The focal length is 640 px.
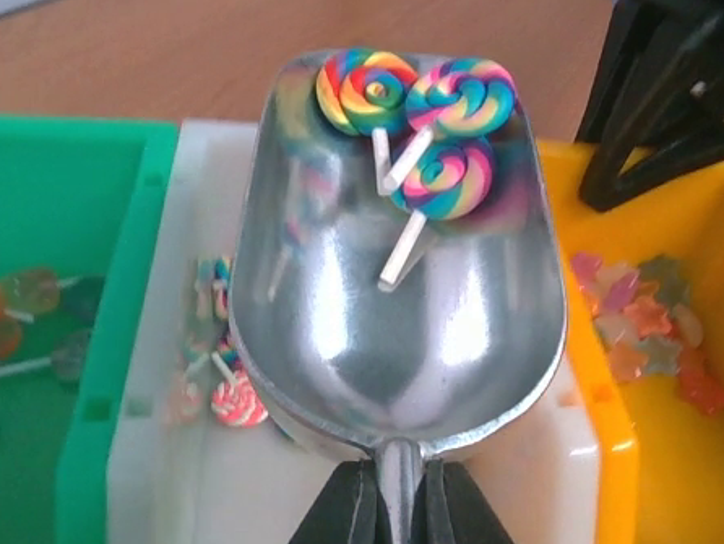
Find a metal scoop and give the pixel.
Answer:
[405, 323]

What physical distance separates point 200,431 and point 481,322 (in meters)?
0.152

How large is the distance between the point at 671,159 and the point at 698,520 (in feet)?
0.455

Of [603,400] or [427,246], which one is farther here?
[603,400]

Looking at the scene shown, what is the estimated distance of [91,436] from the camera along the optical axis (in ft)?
0.496

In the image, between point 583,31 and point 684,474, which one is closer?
point 684,474

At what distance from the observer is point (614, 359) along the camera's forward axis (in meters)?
0.272

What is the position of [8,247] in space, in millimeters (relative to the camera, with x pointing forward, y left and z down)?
(263, 142, -10)

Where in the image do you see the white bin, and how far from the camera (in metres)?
[211, 535], 0.212 metres

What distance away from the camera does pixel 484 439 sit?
9.5 centimetres

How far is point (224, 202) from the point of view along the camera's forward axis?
251mm

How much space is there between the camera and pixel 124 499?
147 mm

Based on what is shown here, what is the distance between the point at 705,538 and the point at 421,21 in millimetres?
422

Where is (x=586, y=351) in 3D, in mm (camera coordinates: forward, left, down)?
(179, -65, 23)

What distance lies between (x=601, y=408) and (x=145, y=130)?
18.3 centimetres

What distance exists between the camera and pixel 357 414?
0.110 metres

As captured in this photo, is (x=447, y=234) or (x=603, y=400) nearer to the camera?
(x=447, y=234)

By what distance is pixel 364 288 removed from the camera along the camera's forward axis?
0.416 ft

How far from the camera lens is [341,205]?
0.441ft
